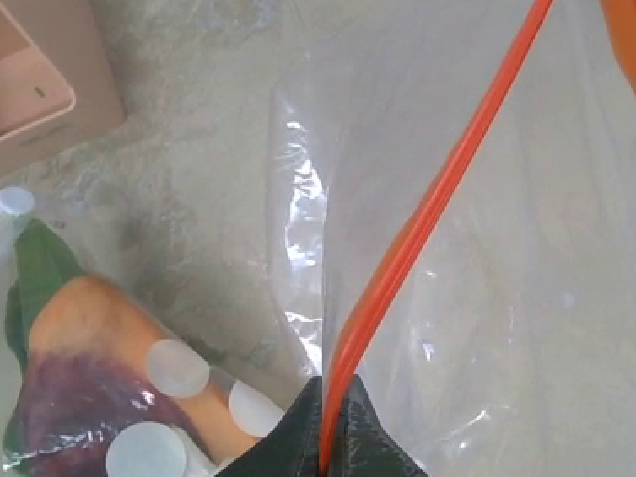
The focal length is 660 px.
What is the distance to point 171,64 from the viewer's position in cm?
36.1

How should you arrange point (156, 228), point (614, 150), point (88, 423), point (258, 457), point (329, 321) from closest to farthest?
1. point (258, 457)
2. point (88, 423)
3. point (614, 150)
4. point (329, 321)
5. point (156, 228)

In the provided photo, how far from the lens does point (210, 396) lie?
28.4 centimetres

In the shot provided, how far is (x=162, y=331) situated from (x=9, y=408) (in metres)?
0.078

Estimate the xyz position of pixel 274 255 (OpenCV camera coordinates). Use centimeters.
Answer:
(-2.2, 0.9, 34.3)

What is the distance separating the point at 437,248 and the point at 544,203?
0.054 meters

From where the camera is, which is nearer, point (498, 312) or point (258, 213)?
point (498, 312)

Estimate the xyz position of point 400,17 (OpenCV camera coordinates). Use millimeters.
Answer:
(41, -108, 326)

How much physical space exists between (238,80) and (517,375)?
0.205 metres

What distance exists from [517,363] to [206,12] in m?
0.240

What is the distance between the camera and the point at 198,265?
1.168 ft

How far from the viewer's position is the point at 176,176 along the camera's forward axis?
0.360 m

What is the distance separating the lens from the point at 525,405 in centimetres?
30.4

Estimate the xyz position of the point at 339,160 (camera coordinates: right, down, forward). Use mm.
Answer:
(12, -39, 333)

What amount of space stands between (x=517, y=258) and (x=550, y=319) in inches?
1.30

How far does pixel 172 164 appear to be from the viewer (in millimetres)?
361

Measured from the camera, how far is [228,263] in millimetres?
351

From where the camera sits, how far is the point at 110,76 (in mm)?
367

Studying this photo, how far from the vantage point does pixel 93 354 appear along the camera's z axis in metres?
0.277

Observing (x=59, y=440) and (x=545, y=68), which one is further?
(x=545, y=68)

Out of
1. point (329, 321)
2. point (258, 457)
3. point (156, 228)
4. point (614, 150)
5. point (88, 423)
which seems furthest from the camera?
point (156, 228)

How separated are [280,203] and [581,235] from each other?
0.489 ft

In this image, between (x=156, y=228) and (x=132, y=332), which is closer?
(x=132, y=332)
